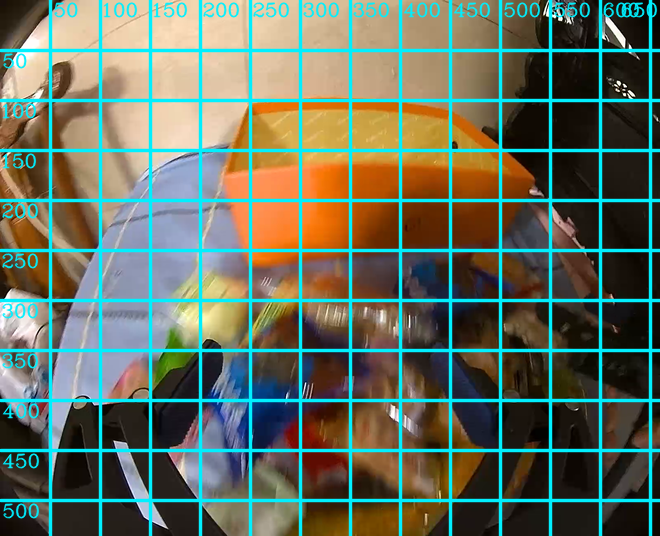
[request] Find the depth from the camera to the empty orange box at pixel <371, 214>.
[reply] Approx. 22.5 centimetres.
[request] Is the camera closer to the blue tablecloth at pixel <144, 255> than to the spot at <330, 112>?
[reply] Yes.
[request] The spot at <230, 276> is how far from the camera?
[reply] Approx. 25.8 centimetres.
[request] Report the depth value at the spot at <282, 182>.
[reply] Approx. 18.4 centimetres.
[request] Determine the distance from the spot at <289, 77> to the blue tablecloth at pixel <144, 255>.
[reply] Approx. 34.3 centimetres.
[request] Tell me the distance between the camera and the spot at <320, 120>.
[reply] Approx. 34.0 centimetres.
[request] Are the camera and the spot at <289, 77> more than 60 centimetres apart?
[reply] No.
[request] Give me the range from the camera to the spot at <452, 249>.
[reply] Approx. 27.9 centimetres.
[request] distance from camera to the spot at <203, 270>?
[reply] Approx. 26.0 centimetres.
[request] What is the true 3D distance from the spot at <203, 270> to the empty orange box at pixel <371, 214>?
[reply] Approx. 18.9 centimetres.
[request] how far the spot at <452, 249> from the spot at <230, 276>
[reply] Approx. 25.7 centimetres.
